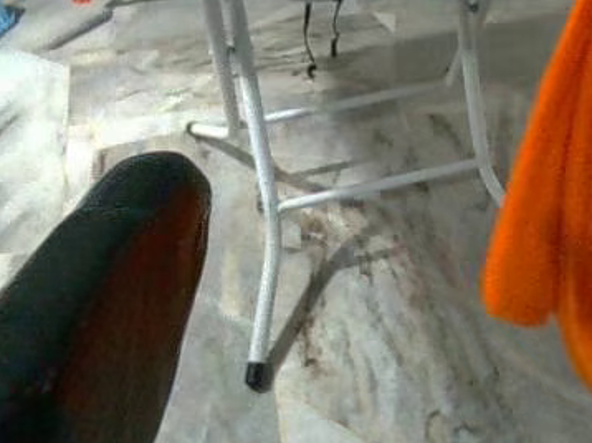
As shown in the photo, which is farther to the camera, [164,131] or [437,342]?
[164,131]

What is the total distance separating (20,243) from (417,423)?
72.4cm

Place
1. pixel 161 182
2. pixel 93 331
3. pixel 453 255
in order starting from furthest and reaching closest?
pixel 453 255
pixel 161 182
pixel 93 331

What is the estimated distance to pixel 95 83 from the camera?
150.7 centimetres

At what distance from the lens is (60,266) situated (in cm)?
7.1

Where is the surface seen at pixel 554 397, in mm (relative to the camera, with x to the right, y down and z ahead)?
(342, 234, 873)

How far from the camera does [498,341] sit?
0.937m

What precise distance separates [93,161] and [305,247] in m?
0.479

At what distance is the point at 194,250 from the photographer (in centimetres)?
9.5

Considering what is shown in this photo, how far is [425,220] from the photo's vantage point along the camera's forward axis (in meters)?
1.105

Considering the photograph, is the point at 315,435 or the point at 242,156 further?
the point at 242,156

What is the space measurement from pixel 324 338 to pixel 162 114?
2.128 ft

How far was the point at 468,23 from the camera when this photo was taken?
909 mm

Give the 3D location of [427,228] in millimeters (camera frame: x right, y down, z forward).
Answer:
(217, 12, 1093)

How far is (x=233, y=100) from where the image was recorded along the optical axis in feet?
3.267

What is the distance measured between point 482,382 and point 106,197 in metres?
0.890

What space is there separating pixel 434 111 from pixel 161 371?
4.168ft

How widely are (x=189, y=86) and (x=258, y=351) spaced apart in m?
0.723

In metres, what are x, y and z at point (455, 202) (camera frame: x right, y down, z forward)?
(0.272, -0.032, 1.124)

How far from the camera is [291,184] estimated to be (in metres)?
1.210

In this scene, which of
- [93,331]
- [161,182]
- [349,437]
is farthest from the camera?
[349,437]

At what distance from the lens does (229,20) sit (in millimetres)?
884

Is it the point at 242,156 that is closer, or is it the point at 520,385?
the point at 520,385
